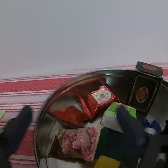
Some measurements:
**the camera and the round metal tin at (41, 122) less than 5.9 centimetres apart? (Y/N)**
N.

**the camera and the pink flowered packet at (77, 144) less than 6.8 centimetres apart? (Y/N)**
N.

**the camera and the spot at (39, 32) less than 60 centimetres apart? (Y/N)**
Y.

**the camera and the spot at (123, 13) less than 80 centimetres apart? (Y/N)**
Y.

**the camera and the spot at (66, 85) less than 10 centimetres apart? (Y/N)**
N.

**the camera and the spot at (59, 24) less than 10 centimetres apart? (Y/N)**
N.

